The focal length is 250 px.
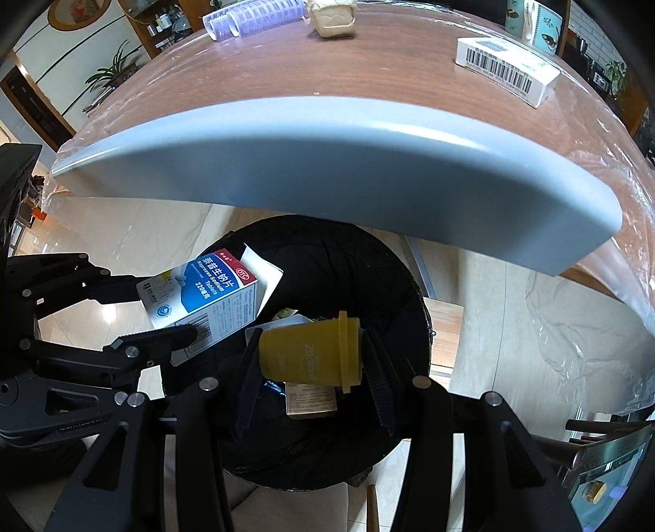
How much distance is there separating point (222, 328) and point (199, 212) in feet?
3.112

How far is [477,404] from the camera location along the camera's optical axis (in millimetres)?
64

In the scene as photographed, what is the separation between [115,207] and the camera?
1128mm

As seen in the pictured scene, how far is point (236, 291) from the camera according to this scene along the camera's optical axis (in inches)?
6.09

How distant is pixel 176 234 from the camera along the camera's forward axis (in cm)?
93.7

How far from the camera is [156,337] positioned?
0.113 m

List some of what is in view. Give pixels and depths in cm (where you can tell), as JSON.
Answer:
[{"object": "barcoded white box", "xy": [508, 69]}, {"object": "crumpled beige wad", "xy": [331, 14]}, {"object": "purple coil", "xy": [254, 16]}, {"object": "yellow cup", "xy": [310, 351], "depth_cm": 9.7}]

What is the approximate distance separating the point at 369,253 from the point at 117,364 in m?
0.190

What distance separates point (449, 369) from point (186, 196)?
433 mm

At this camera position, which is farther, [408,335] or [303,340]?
[408,335]

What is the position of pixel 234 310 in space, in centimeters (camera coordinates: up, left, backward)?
(-2.4, 5.4, -16.3)

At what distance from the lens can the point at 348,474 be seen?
0.141 meters

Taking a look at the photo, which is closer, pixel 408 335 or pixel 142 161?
pixel 142 161

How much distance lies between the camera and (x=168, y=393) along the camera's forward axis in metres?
0.181

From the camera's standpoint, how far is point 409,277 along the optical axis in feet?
0.609

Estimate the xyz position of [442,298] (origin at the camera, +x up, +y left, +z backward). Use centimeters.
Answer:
(-8.2, -44.8, -80.4)

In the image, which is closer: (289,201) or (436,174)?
(436,174)

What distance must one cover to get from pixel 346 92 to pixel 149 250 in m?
1.131
